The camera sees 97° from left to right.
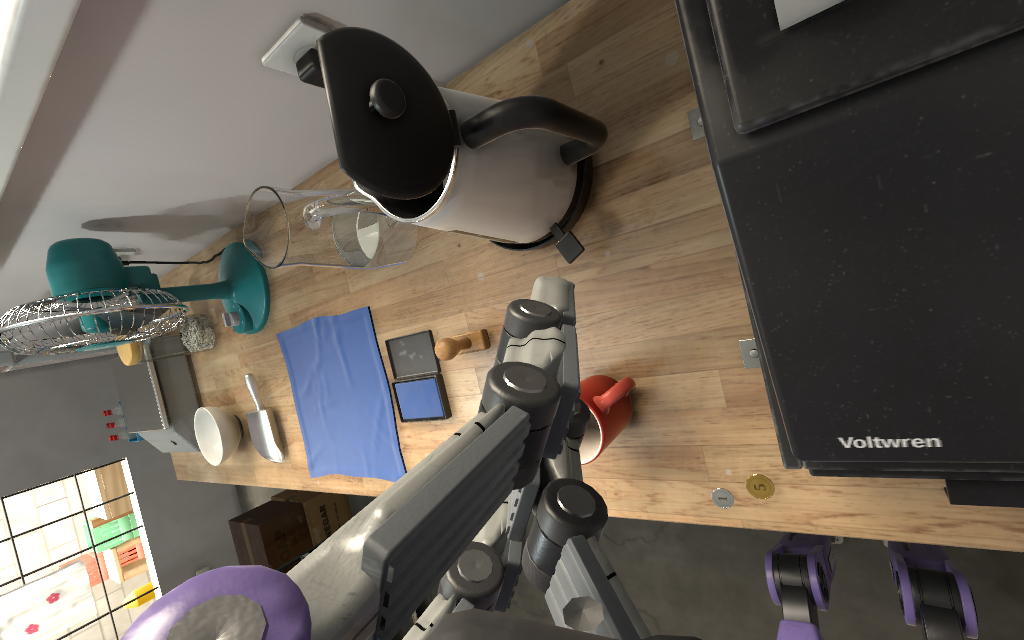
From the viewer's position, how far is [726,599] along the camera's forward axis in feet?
4.718

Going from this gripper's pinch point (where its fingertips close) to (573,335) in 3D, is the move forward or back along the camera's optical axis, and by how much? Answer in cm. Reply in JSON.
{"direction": "back", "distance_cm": 4.0}

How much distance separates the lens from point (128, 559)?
3.970 meters

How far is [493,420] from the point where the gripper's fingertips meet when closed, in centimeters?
7.7

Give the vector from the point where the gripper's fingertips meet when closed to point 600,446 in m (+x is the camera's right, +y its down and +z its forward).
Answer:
(0.085, 0.106, 0.317)

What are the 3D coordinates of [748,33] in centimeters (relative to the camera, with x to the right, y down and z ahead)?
(12.9, -15.6, 24.6)

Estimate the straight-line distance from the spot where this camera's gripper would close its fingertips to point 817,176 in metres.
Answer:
0.222

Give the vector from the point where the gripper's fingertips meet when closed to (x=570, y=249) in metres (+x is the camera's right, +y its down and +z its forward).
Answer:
(0.059, -0.105, 0.359)

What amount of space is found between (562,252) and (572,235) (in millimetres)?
23

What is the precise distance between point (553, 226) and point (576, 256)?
0.149 feet

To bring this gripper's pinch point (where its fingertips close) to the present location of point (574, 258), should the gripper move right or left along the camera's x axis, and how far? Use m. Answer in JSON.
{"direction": "right", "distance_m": 0.063}

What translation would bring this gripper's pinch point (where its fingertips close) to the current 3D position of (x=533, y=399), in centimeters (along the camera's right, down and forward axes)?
(-0.4, -1.1, -7.1)

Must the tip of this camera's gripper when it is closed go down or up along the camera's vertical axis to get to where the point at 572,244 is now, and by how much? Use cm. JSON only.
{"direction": "up", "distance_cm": 11.0}

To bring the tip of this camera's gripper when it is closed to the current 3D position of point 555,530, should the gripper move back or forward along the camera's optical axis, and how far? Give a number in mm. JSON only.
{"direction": "back", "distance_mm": 58}

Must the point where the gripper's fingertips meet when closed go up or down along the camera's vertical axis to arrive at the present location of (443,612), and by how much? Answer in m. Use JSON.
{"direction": "down", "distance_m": 0.039}

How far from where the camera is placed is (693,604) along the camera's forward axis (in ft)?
4.933

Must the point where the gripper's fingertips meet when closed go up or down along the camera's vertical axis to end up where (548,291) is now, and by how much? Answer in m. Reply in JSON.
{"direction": "up", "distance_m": 0.034}

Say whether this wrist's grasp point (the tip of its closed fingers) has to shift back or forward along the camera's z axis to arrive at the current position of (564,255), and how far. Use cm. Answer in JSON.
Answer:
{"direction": "forward", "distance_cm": 36.5}

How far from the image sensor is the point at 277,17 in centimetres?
44.0

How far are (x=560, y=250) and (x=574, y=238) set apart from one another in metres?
0.022
